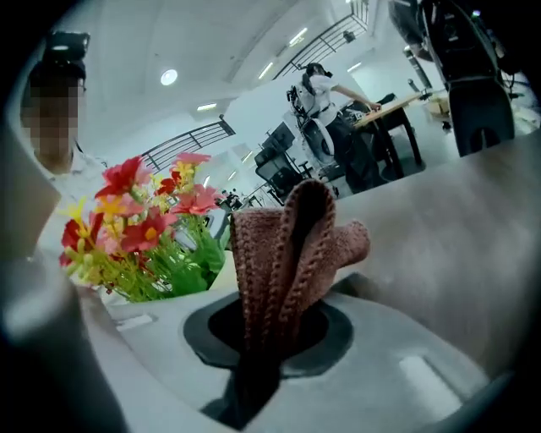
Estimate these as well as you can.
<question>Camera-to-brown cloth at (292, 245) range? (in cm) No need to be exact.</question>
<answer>Around 6 cm.</answer>
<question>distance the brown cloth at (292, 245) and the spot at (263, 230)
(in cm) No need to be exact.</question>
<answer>Around 2 cm.</answer>
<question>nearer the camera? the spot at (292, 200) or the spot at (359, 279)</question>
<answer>The spot at (292, 200).</answer>
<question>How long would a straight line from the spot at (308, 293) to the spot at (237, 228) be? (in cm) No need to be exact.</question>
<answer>Around 5 cm.</answer>
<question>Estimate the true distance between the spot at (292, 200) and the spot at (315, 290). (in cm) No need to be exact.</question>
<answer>Around 5 cm.</answer>
